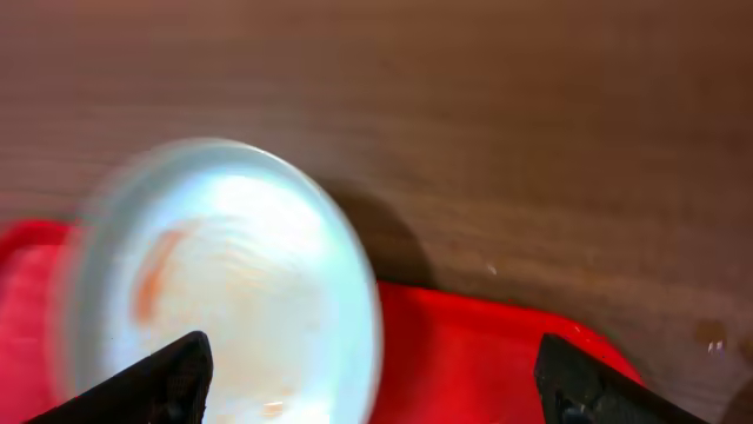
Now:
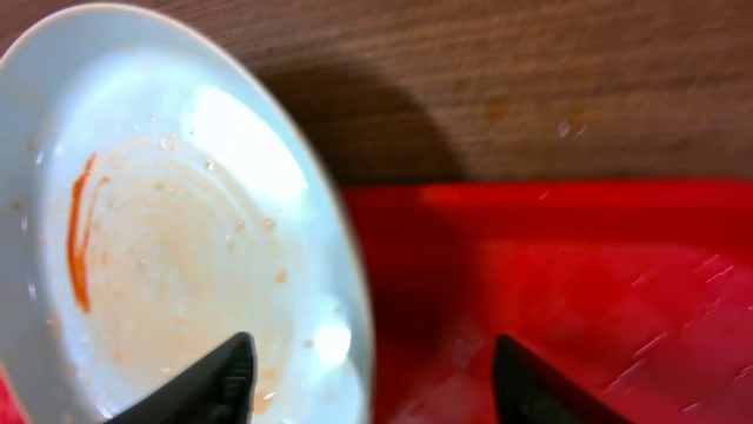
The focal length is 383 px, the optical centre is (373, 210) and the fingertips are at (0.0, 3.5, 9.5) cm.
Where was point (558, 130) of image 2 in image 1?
[487, 269]
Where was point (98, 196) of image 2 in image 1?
[189, 247]
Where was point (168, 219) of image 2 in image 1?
[239, 275]
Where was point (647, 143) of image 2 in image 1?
[530, 287]
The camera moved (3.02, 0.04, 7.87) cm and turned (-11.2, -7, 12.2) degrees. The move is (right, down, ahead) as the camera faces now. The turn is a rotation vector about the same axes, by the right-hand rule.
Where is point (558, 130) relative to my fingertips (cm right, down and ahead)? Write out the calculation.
Match in image 1: (487, 269)
Lens distortion: small
With the camera's turn undone = (487, 269) rotated by (11.2, 7, -12.2) degrees = (542, 164)
Shift in y = 164 − 130 = 34 px
Pixels from centre = 164 − 210 = -46 px
Depth = (focal length × move down − pixels from centre × move ahead) ÷ shift = (383 × 0.04 − (-46) × 7.87) ÷ 34 = (15.32 − (-362.02)) ÷ 34 = 377.34 ÷ 34 = 11.1 cm
Right of the camera = (x − centre x) × depth ÷ focal length = (558 − 373) × 11.1 ÷ 383 = 5.4 cm
Down from the camera = (y − centre y) × depth ÷ focal length = (130 − 210) × 11.1 ÷ 383 = -2.3 cm
From the fingertips = (right, down, depth) − fingertips = (5.4, -2.3, 11.1) − (0.0, 3.5, 9.5) = (5.4, -5.8, 1.6) cm
Between the fingers? no
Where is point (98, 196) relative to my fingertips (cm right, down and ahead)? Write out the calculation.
Match in image 1: (189, 247)
Lens distortion: small
With the camera's turn undone = (189, 247) rotated by (11.2, 7, -12.2) degrees = (248, 204)
Shift in x = 248 − 98 = 150 px
Pixels from centre = 248 − 373 = -125 px
Depth = (focal length × move right − pixels from centre × move ahead) ÷ shift = (383 × 3.02 − (-125) × 7.87) ÷ 150 = (1156.66 − (-983.75)) ÷ 150 = 2140.41 ÷ 150 = 14.3 cm
Right of the camera = (x − centre x) × depth ÷ focal length = (98 − 373) × 14.3 ÷ 383 = -10.3 cm
Down from the camera = (y − centre y) × depth ÷ focal length = (196 − 210) × 14.3 ÷ 383 = -0.5 cm
From the fingertips = (right, down, depth) − fingertips = (-10.3, -0.5, 14.3) − (0.0, 3.5, 9.5) = (-10.3, -4.0, 4.8) cm
Between the fingers? no
